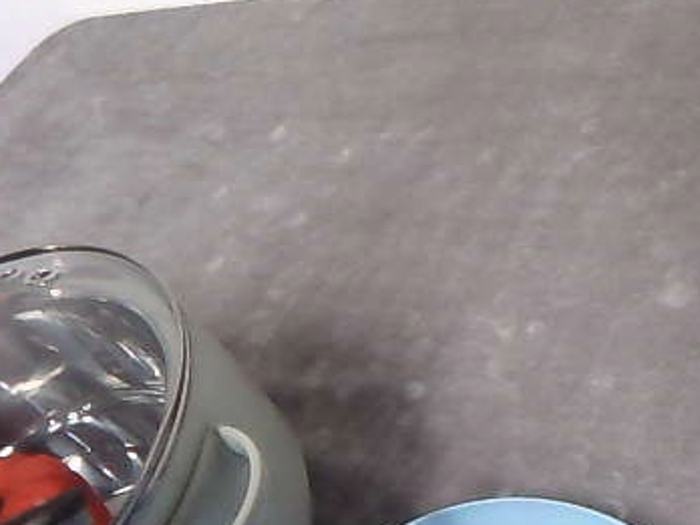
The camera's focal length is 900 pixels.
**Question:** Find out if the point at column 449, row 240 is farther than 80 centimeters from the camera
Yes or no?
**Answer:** no

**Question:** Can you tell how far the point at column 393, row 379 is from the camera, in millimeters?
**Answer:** It's roughly 501 millimeters from the lens.

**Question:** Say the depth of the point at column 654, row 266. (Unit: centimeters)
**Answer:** 48.0 centimeters from the camera.

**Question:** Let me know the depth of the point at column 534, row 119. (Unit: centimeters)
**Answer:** 61.3 centimeters, roughly.

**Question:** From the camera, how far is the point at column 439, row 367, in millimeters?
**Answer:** Somewhere near 493 millimeters.

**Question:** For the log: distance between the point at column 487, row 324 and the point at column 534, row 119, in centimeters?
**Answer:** I'd say 17.9 centimeters.

